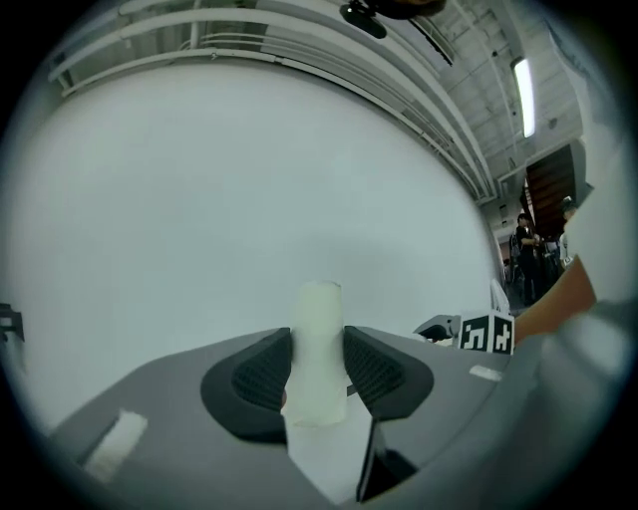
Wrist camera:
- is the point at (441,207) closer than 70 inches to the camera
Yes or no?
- Yes
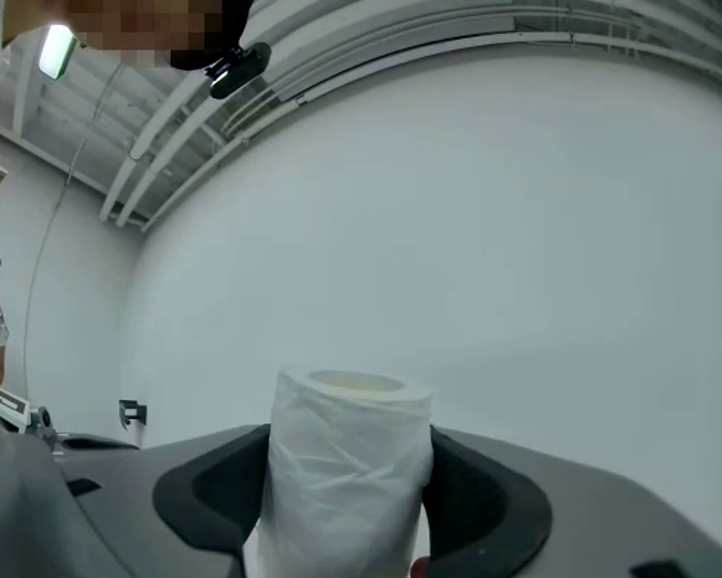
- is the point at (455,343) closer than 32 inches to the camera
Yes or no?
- Yes
